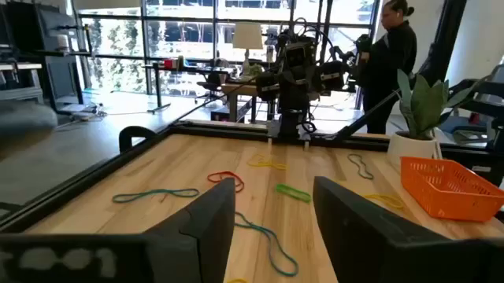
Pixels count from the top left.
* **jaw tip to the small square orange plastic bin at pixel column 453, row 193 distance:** 16.6 inches.
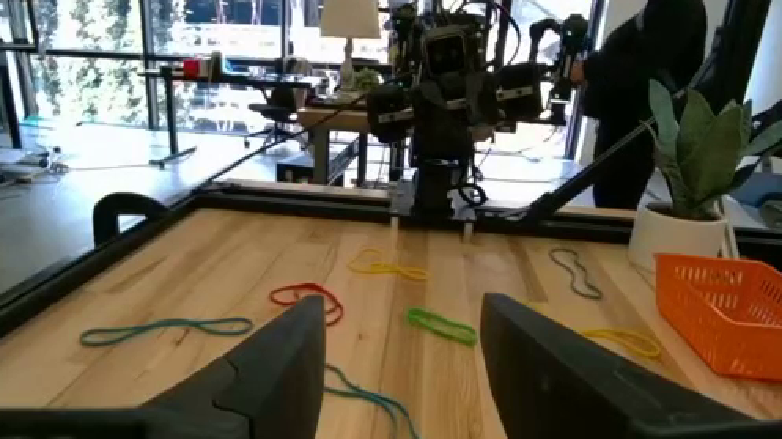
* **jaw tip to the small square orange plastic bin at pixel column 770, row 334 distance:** 16.9 inches.
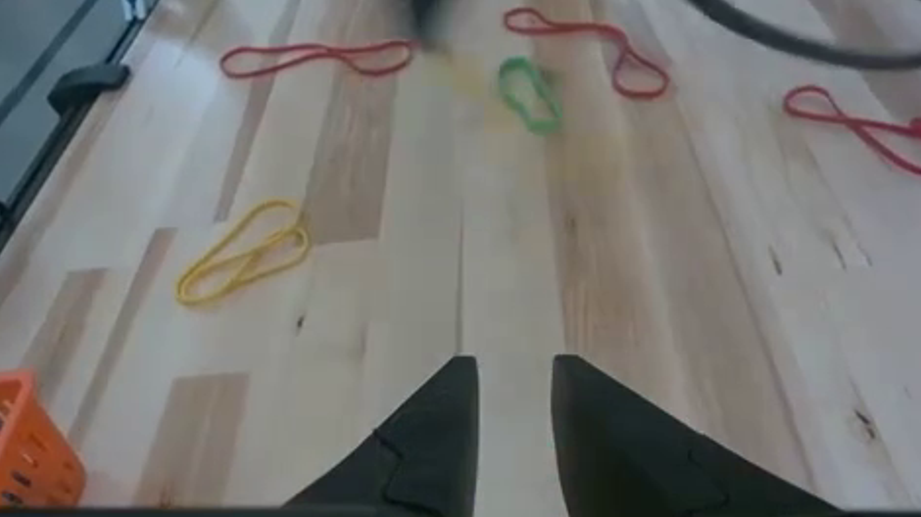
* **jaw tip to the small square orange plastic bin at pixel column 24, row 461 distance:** 8.1 inches.
